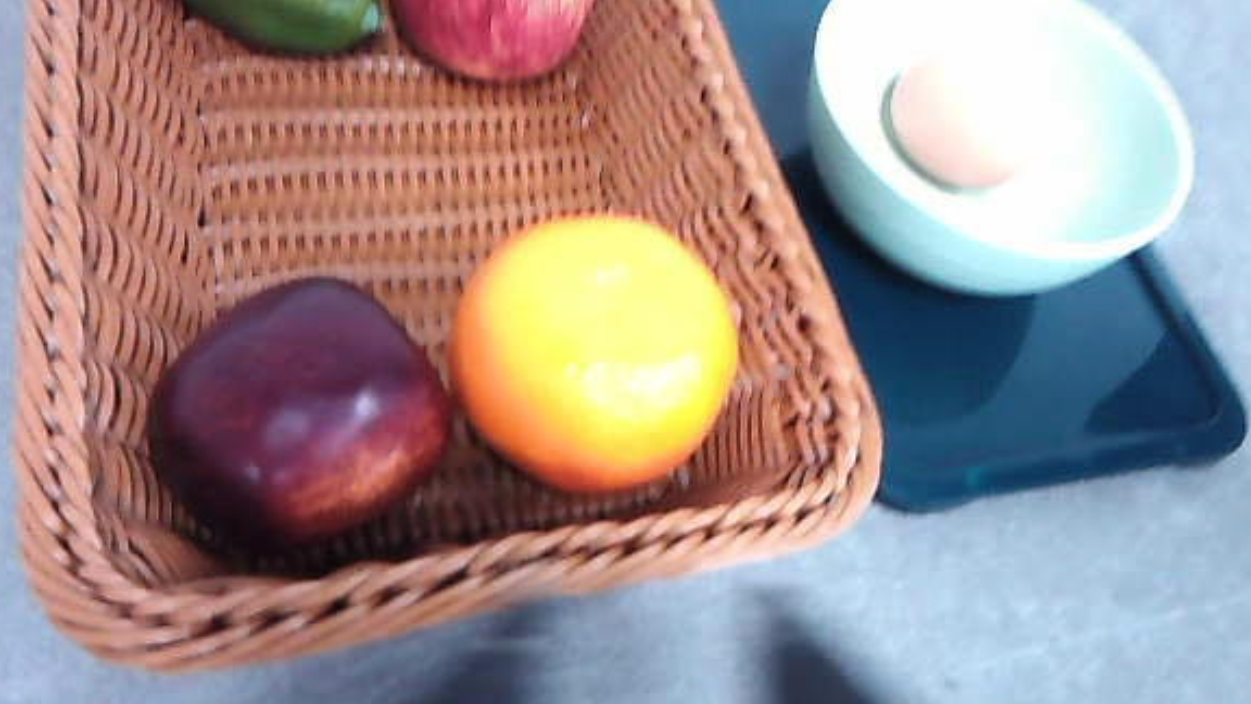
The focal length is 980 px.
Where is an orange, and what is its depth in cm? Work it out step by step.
Position in the image: (596, 337)
Endpoints: (476, 271), (709, 427)
Size in the image = √((709 − 476)² + (427 − 271)²) = 280 px
True size ≈ 7.3 cm
Depth = focal length × true size ÷ size in the image = 980 × 7.3 ÷ 280 = 25.6 cm
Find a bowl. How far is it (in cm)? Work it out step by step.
Position in the image: (1106, 183)
Endpoints: (809, 105), (1191, 153)
Size in the image = √((1191 − 809)² + (153 − 105)²) = 385 px
True size ≈ 14.0 cm
Depth = focal length × true size ÷ size in the image = 980 × 14.0 ÷ 385 = 35.6 cm
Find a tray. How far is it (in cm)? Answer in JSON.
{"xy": [1093, 379], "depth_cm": 36.6}
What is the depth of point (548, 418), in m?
0.240
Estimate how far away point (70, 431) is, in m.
0.208
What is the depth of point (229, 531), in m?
0.223
